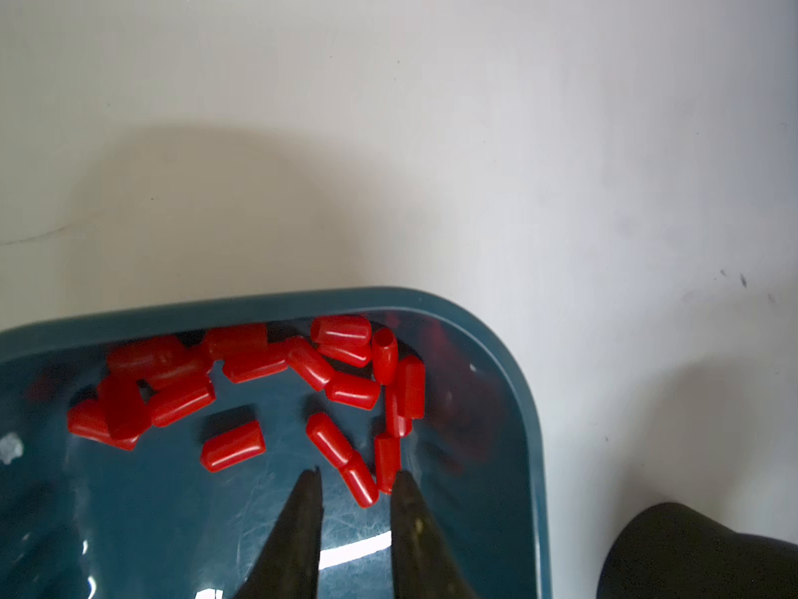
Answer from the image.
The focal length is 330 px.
<question>Should you shift left or right to be lined up with the blue tray located at [20, 510]?</question>
<answer>Left.</answer>
